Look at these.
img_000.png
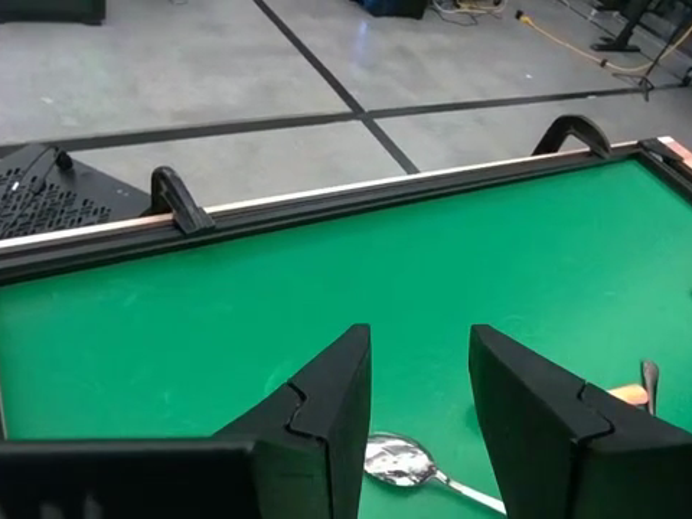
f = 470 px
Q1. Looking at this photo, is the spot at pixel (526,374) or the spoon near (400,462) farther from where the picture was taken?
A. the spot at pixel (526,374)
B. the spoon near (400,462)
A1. B

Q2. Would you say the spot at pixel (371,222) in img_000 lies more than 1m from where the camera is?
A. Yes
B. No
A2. B

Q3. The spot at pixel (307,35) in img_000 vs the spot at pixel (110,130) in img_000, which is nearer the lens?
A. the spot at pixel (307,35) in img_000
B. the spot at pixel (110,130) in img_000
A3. B

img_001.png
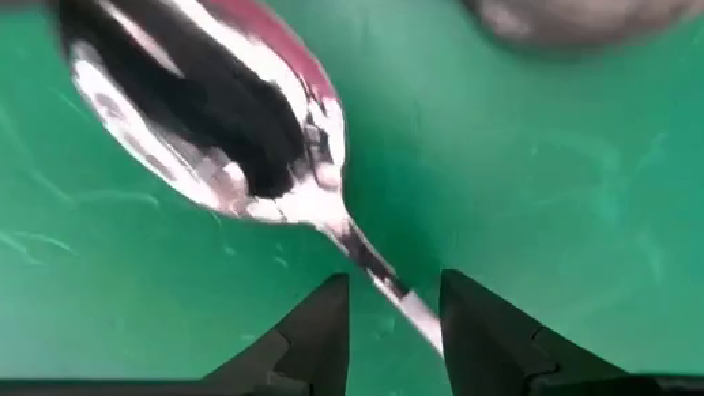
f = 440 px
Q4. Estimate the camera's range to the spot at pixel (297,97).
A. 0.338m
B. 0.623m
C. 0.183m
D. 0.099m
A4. D

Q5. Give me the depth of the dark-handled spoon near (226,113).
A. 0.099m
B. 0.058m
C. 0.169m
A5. A

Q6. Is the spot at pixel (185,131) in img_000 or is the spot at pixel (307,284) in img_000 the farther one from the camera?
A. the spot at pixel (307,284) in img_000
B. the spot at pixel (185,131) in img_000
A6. B

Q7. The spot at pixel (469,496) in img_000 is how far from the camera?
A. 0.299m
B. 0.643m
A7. A

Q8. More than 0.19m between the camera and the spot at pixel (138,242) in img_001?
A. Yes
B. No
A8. B

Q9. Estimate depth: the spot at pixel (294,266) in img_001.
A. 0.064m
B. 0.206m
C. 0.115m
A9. C

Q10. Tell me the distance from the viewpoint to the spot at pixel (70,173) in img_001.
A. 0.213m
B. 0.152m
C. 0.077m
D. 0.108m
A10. D

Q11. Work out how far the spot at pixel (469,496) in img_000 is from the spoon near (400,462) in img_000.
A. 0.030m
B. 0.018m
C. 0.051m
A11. C

